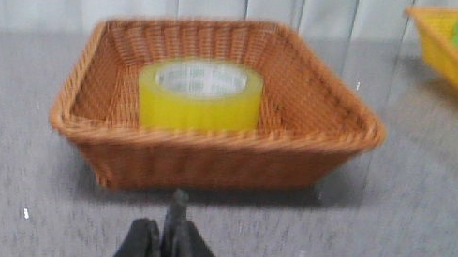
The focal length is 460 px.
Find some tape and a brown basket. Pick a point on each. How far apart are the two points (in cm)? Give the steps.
Tape: pixel (209, 87), depth ≈ 44.3 cm
Brown basket: pixel (315, 124), depth ≈ 41.1 cm
Offset in the image plane ≈ 9.9 cm
Depth offset = 44.3 − 41.1 = 3.2 cm
Distance = √(offset in the image plane² + depth offset²) = √(9.9² + 3.2²) = 10.4 cm
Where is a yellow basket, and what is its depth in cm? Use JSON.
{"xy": [435, 52], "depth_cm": 57.4}
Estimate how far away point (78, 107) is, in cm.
36.3
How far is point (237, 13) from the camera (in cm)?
77.2
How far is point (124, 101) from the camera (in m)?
0.493
